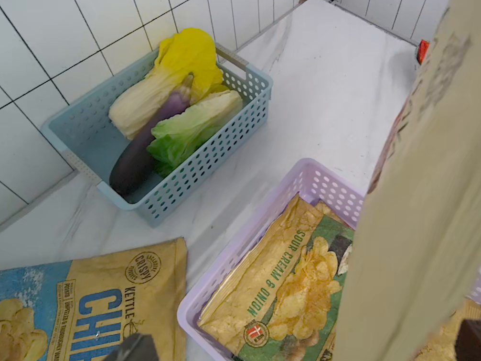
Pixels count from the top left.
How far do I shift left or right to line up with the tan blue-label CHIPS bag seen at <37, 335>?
Left: 29.6 centimeters.
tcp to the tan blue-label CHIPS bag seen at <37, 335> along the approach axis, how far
19.0 centimeters.
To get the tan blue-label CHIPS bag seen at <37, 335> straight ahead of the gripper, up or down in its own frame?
Down.
